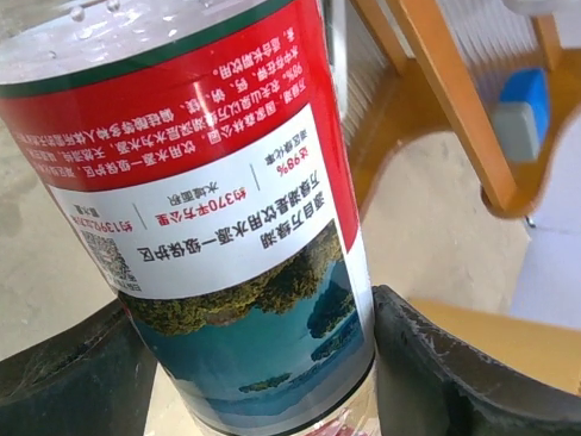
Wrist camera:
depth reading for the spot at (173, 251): 3 inches
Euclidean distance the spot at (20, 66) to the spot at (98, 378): 2 inches
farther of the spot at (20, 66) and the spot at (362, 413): the spot at (362, 413)
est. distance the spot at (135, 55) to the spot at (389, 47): 17 inches
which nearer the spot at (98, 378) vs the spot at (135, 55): the spot at (135, 55)
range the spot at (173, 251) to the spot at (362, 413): 3 inches
